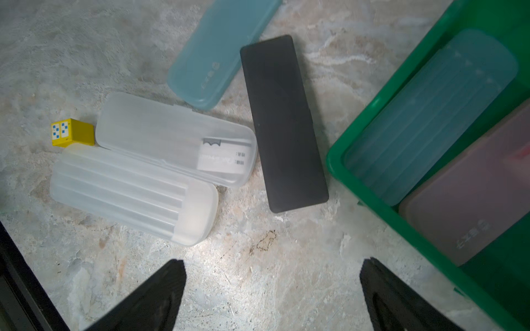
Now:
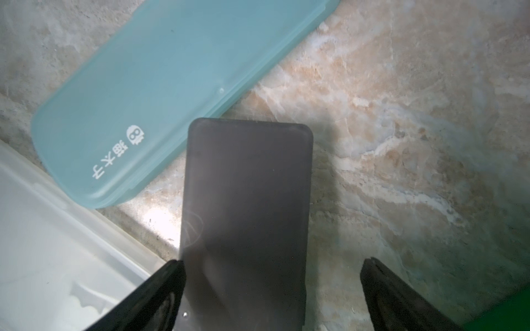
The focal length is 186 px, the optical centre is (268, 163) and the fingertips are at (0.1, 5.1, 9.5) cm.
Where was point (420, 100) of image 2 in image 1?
[338, 16]
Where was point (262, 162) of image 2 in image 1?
[273, 53]
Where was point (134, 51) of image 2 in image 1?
[207, 30]
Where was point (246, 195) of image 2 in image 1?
[270, 68]
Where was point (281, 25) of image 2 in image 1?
[266, 4]
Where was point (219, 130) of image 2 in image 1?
[253, 46]
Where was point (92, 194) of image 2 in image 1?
[202, 99]
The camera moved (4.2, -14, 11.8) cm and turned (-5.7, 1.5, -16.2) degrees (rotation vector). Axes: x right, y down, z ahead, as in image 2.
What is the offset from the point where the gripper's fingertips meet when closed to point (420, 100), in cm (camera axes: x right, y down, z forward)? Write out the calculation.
Same point in image 1: (338, 16)
Lens distortion: small, but non-square pixels can throw off triangulation
Depth: about 12.0 cm
Right of the camera: about 9.8 cm
Down from the camera: about -3.8 cm
From the fingertips = (right, down, depth) - fingertips = (9.8, -3.8, 12.0) - (0.1, 5.1, 9.5) = (9.7, -8.9, 2.5) cm
Between the fingers? no
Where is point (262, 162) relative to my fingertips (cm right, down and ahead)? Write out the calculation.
Same point in image 1: (273, 53)
Lens distortion: small, but non-square pixels can throw off triangulation
Depth: about 9.7 cm
Right of the camera = (x - centre x) * depth / focal length = (262 - 268) * 9.7 / 186 = -0.3 cm
Down from the camera = (y - centre y) * depth / focal length = (162 - 163) * 9.7 / 186 = -0.1 cm
From the fingertips = (right, down, depth) - fingertips = (-0.3, -0.1, 9.7) - (0.1, 5.1, 9.5) = (-0.4, -5.2, 0.2) cm
Between the fingers? no
